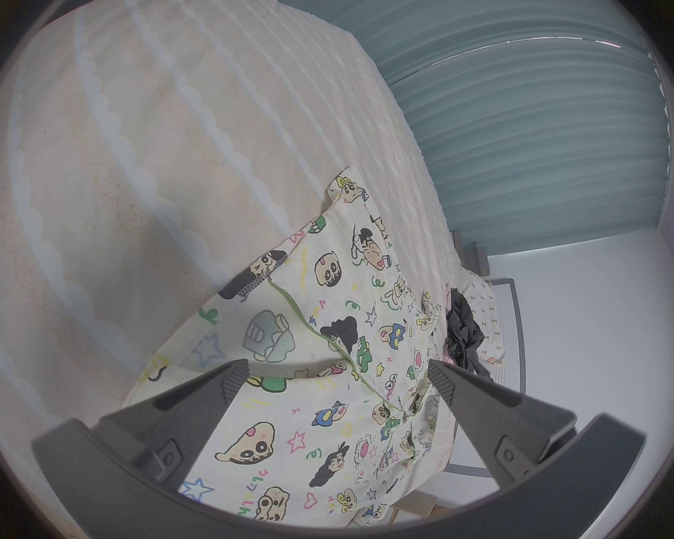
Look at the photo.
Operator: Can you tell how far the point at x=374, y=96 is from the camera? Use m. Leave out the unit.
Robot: 0.461
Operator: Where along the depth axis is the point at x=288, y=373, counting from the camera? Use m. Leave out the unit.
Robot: 0.145
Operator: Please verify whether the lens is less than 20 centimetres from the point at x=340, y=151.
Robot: no
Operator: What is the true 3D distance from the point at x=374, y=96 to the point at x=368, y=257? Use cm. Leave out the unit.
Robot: 56.5
